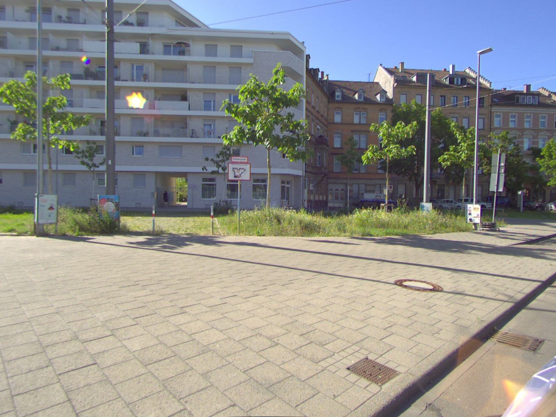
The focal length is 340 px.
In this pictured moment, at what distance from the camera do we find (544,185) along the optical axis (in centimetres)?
5677

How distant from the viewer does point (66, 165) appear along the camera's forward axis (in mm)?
35369

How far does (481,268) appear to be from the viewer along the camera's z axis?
24.3ft

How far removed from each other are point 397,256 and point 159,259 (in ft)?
17.9

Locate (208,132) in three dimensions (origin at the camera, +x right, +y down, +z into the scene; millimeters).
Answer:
(-7383, -7770, 36480)

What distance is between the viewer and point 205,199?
37.2m

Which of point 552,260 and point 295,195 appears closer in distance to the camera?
point 552,260

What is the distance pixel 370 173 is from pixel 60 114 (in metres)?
47.1

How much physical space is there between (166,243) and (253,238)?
2.54 m

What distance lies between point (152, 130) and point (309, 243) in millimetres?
30854

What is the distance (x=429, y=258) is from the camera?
837 cm

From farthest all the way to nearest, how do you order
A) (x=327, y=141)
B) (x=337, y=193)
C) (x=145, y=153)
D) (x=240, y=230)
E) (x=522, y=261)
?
(x=337, y=193), (x=327, y=141), (x=145, y=153), (x=240, y=230), (x=522, y=261)

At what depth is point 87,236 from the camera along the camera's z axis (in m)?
10.1

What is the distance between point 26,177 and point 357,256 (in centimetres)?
3995

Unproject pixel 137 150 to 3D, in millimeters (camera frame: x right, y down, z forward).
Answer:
(-15028, -5920, 36394)

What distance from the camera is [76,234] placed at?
10.5 meters

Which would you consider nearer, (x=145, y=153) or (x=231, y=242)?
(x=231, y=242)

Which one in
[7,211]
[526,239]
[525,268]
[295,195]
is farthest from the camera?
[295,195]

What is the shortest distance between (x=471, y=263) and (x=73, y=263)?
27.6 feet

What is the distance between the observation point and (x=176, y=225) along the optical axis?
14.4 meters

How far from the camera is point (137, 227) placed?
12.9m

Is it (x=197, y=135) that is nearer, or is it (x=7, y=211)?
(x=7, y=211)

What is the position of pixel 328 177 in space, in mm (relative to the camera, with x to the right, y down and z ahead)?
(7799, -4655, 53124)
